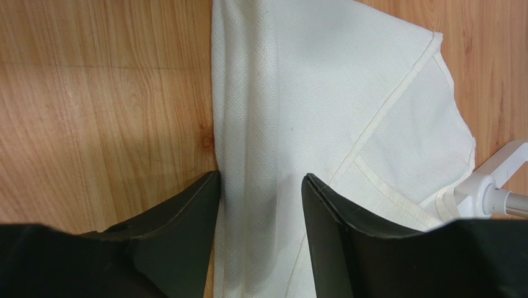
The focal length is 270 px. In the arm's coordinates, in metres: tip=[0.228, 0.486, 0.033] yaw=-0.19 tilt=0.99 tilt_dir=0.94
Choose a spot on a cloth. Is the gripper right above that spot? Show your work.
Cloth: pixel (334, 105)
Going straight down, the gripper lands at: (259, 178)
Offset right in the picture ≈ 0.065 m
Offset up in the picture ≈ 0.046 m
Picture right, in the arm's axes = (cos(yaw), sin(yaw)) = (cos(-0.19), sin(-0.19)) = (0.982, -0.189)
Picture up, in the arm's axes = (-sin(yaw), cos(yaw)) = (0.189, 0.982)
Move = offset right · picture right + offset up · picture up = 0.065 · (0.982, -0.189) + 0.046 · (0.189, 0.982) = (0.073, 0.033) m
New position = tip + move = (0.228, 0.486) + (0.073, 0.033) = (0.301, 0.519) m
Length of the move = √(0.073² + 0.033²) = 0.080 m
Lined up (within 0.02 m)? 0.080 ≥ 0.02, so no
